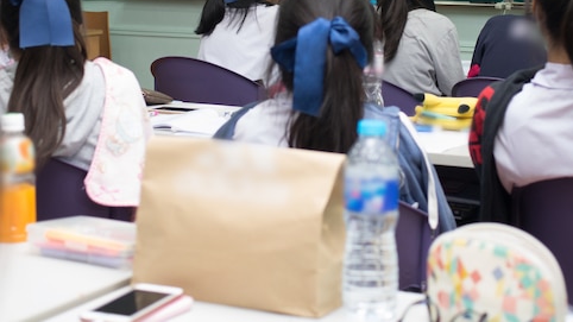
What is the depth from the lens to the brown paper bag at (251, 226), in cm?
99.3
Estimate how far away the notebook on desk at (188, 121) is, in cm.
240.2
